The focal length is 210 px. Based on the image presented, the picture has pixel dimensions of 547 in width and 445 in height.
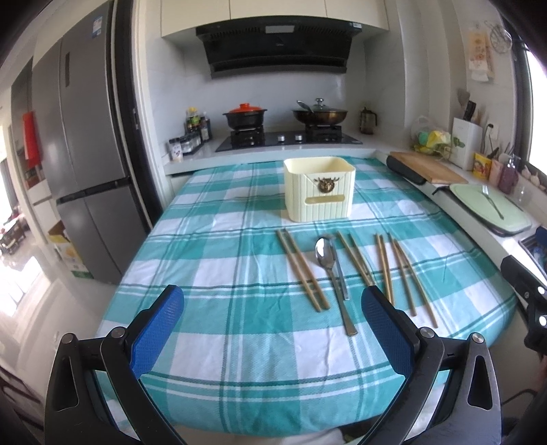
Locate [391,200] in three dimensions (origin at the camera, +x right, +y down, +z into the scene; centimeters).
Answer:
(36.3, -8.1, 56.7)

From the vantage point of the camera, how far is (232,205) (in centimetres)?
60.4

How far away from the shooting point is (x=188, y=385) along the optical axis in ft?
0.663

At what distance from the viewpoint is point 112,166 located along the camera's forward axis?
79.5cm

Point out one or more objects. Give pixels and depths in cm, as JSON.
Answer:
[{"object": "spoon", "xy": [333, 279], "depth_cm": 34.7}, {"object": "cream utensil box", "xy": [319, 187], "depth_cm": 45.6}, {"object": "table", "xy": [212, 308], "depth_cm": 31.6}]

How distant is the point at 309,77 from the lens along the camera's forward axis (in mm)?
1151

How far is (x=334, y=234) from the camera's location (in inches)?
17.97

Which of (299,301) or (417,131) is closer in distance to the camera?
(299,301)

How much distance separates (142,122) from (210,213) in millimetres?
575

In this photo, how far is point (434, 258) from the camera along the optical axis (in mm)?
352

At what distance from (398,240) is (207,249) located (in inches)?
16.97

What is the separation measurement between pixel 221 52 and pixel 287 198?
42.51 inches

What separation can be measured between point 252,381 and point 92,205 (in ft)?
4.201

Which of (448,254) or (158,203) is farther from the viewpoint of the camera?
(158,203)

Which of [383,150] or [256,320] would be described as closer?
[256,320]

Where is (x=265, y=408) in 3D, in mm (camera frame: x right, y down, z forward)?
(-8, 214, 181)

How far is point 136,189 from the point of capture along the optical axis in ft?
2.849

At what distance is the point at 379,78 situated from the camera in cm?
96.2
